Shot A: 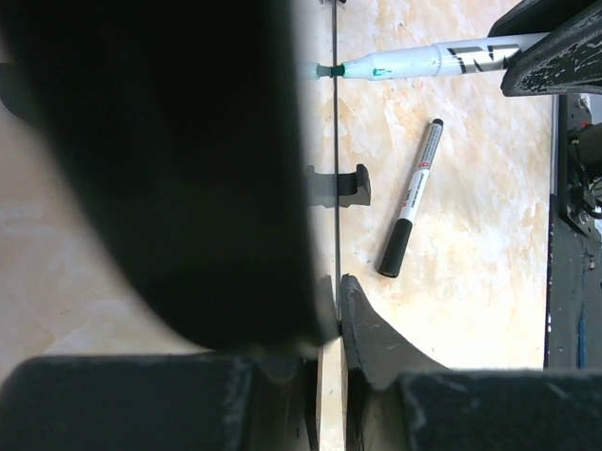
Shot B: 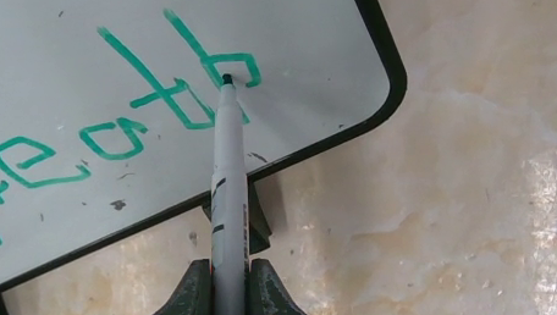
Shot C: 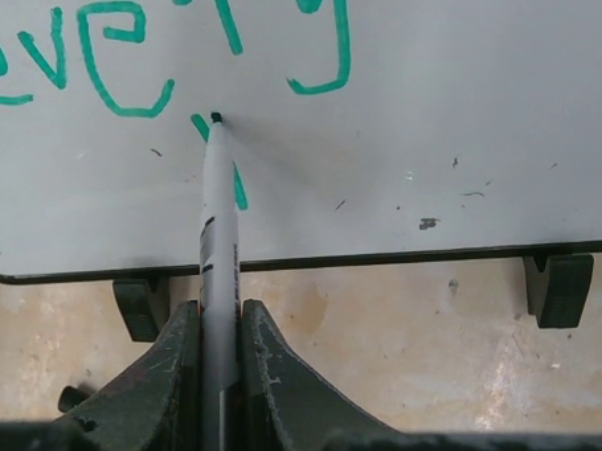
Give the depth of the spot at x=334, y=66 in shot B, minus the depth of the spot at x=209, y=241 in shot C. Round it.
3 centimetres.
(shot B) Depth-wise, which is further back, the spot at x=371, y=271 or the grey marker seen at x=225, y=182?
The spot at x=371, y=271.
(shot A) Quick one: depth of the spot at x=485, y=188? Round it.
35 centimetres.
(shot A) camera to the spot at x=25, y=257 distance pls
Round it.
16 centimetres.
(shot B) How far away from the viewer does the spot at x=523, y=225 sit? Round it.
20 centimetres.
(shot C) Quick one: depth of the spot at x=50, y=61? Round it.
15 centimetres.
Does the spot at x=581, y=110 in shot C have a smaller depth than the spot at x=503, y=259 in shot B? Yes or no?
Yes.
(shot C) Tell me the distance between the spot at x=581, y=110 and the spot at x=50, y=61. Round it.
15 centimetres.
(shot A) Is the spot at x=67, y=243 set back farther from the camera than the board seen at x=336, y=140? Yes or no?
No.
